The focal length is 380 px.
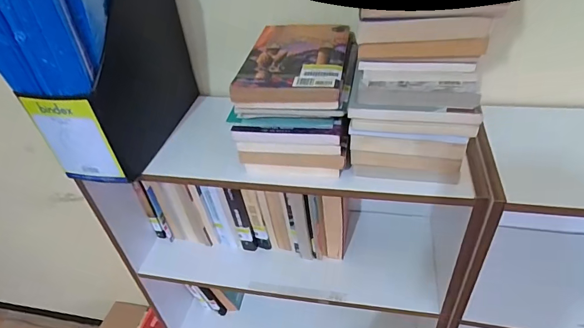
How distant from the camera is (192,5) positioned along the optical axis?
2.150ft

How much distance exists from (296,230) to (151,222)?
321mm

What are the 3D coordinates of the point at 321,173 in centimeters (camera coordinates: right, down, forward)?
(4.3, 1.4, 54.9)

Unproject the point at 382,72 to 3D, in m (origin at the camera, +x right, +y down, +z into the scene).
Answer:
(0.108, -0.108, 0.453)

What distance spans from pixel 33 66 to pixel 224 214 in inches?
16.63

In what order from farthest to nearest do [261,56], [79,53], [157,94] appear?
1. [157,94]
2. [261,56]
3. [79,53]

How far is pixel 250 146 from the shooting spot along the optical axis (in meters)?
0.53

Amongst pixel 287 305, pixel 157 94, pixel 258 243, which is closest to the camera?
pixel 157 94

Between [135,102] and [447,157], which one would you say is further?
[135,102]

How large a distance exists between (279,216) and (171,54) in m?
0.36

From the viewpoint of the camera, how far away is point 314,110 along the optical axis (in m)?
0.49

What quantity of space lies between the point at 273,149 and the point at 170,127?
9.47 inches

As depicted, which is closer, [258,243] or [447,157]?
[447,157]

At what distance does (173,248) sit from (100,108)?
17.34 inches

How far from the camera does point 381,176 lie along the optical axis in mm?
531

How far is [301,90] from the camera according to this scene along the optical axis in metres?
0.46

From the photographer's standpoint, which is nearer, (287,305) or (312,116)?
(312,116)

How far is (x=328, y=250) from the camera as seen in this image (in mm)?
766

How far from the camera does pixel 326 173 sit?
0.55 meters

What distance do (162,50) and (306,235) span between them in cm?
42.4

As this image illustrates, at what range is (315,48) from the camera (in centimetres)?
53.1

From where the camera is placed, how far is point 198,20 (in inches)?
26.54

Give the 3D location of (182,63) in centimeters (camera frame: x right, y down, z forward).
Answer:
(-19.6, -18.0, 68.6)
